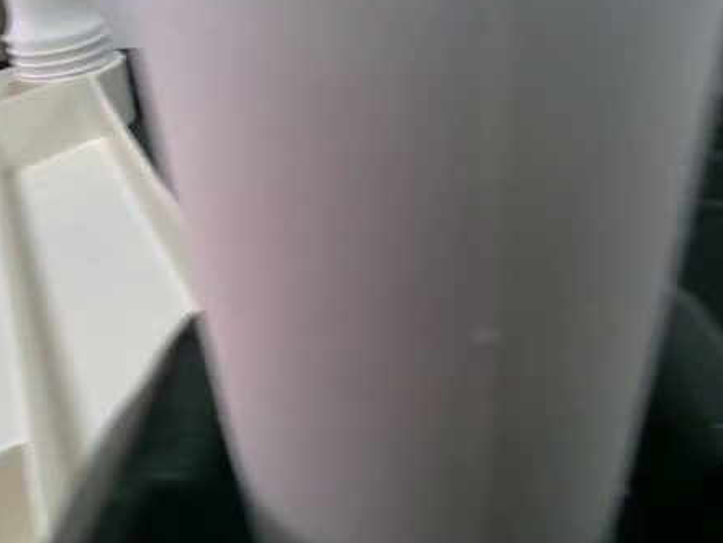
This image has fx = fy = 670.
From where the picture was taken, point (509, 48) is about 1.7 inches away.
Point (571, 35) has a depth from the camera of 1.8 inches.
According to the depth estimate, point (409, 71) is 1.7 inches from the camera.
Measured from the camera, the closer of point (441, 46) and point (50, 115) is point (441, 46).
